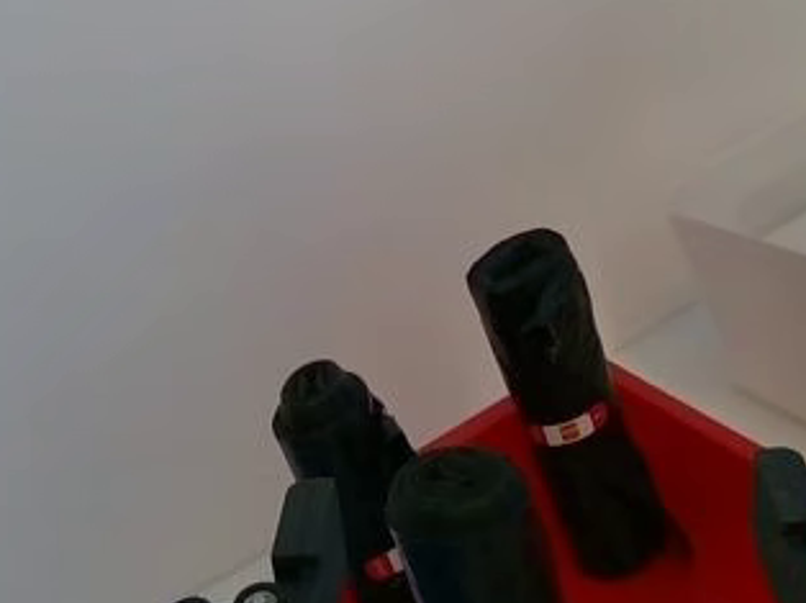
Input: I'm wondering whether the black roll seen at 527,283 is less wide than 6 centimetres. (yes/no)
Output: Yes
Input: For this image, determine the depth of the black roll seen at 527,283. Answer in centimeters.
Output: 39.3
